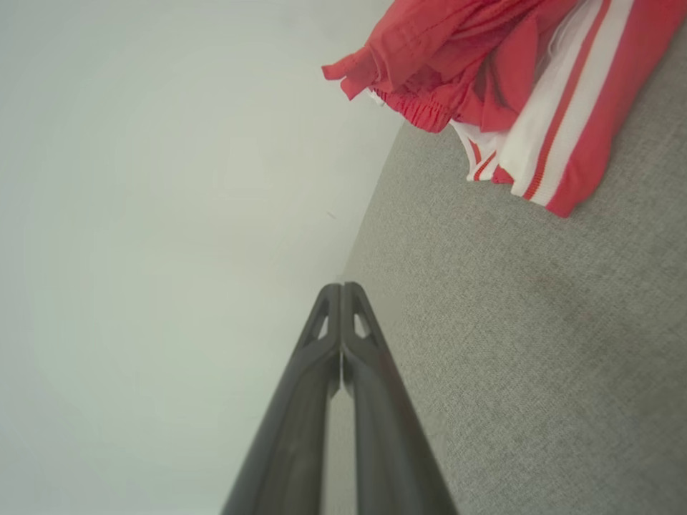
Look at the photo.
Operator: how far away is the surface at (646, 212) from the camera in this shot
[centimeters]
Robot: 12.8
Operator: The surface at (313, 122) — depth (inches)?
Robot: 20.5
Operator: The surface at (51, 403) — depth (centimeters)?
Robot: 68.5
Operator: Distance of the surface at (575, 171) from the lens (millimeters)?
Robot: 145
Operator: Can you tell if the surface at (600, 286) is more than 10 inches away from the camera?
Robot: nope
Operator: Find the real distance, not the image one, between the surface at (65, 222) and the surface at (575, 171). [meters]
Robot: 0.652
